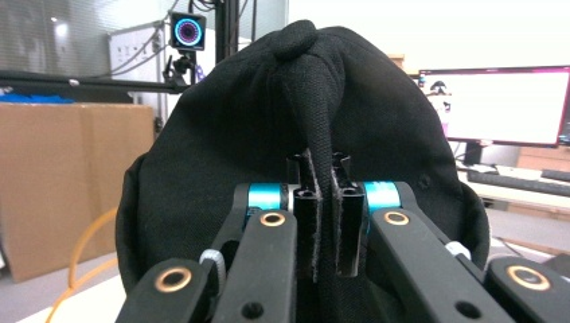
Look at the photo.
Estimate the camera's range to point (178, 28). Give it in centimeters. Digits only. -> 111.0
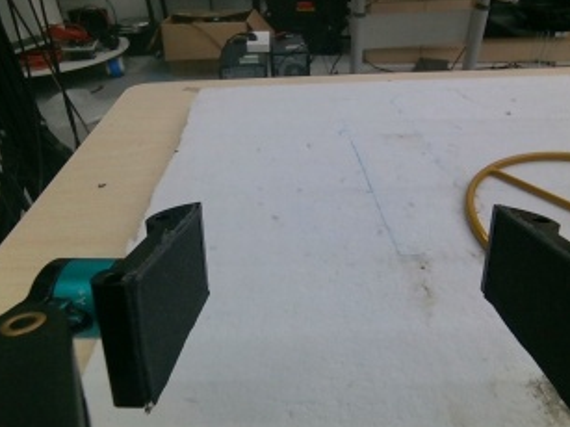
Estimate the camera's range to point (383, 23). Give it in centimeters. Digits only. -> 174.2
